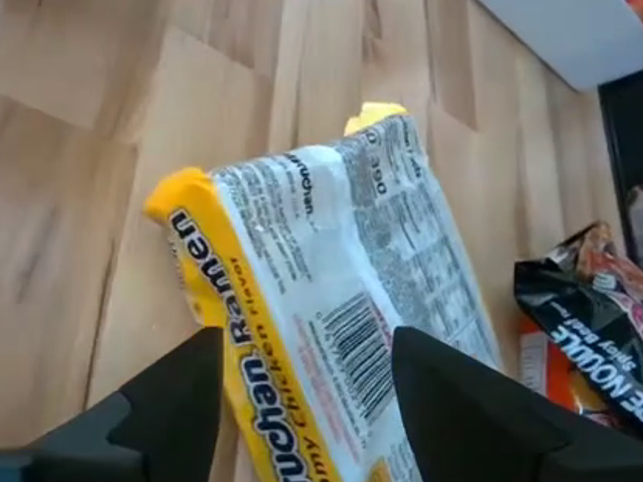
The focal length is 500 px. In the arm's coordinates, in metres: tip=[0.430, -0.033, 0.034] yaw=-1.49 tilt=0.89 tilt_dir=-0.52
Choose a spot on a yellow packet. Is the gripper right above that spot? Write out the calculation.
Yellow packet: pixel (336, 368)
Going straight down, the gripper lands at: (288, 358)
Offset right in the image ≈ 0.015 m
Offset up in the image ≈ -0.001 m
Image right, in the arm's axes = (cos(yaw), sin(yaw)) = (cos(-1.49), sin(-1.49)) = (0.081, -0.997)
Image up, in the arm's axes = (-sin(yaw), cos(yaw)) = (0.997, 0.081)
Move = offset right * image right + offset up * image up = 0.015 * (0.081, -0.997) + (-0.001) * (0.997, 0.081) = (0.000, -0.015) m
Target = tip + move = (0.430, -0.033) + (0.000, -0.015) = (0.430, -0.048) m
Distance to move = sqrt(0.000^2 + (-0.015)^2) = 0.015 m
Lined up (within 0.02 m)? 0.015 < 0.02, so yes
